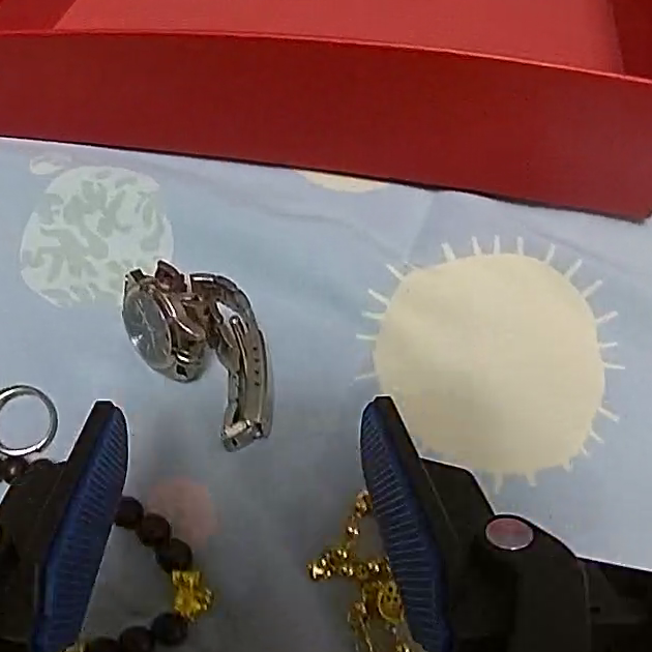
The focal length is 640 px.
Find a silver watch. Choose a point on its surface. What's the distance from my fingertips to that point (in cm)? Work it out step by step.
Where the fingertips would meet: pixel (245, 422), depth ≈ 12.9 cm
Silver watch: pixel (179, 319), depth ≈ 15.1 cm
Forward = object depth − fingertip depth = 15.1 − 12.9 = 2.2 cm
Right of the fingertips ≈ -1.6 cm
Down from the fingertips ≈ -1.9 cm
Straight-line distance = √(forward² + right² + down²) = √(2.2² + (-1.6)² + (-1.9)²) = 3.3 cm
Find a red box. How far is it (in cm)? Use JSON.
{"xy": [300, 2], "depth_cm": 24.2}
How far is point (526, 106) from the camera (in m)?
0.142
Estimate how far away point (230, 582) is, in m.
0.128
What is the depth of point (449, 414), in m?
0.142
